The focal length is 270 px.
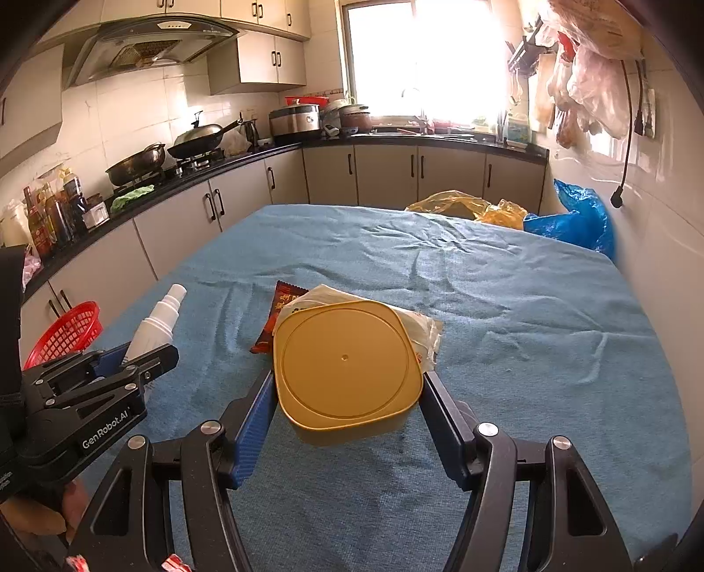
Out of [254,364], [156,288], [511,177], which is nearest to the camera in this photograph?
[254,364]

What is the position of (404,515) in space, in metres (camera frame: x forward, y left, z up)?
(0.114, -0.032, -0.118)

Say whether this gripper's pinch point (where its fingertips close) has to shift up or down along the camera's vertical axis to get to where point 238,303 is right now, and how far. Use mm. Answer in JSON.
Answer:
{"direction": "up", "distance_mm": 36}

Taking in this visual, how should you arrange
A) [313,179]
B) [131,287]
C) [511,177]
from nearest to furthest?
[131,287] → [511,177] → [313,179]

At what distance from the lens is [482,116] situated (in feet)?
4.434

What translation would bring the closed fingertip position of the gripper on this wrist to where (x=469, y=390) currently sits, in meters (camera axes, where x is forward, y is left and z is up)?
(0.046, -0.088, -0.027)

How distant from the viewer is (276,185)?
1.382m

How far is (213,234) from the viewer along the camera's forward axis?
42.61 inches

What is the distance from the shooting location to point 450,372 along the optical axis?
0.191 m

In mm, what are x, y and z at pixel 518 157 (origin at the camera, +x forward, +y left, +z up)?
(1023, -872, 748)

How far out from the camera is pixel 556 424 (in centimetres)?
13.8

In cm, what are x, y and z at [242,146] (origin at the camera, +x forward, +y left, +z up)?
(145.4, 68.5, 103.1)

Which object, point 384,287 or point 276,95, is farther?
point 276,95

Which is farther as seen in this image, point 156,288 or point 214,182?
point 214,182

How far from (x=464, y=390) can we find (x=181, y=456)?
0.180m

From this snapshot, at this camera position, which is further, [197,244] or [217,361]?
[197,244]

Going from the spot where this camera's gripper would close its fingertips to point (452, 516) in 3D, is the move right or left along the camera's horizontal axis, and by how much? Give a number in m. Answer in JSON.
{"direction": "right", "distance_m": 0.058}

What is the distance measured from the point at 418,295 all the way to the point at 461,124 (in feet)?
6.101

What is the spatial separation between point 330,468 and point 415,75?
7.190 feet

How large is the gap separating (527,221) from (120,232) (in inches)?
49.90

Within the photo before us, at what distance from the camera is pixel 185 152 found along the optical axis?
104.2 cm

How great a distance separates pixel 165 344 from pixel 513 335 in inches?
11.34

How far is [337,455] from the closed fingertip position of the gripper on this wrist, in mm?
61

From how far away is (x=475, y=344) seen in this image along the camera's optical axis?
0.688ft

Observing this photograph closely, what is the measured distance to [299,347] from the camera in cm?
11.8

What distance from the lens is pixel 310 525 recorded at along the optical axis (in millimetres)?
112

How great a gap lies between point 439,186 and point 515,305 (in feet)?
4.208
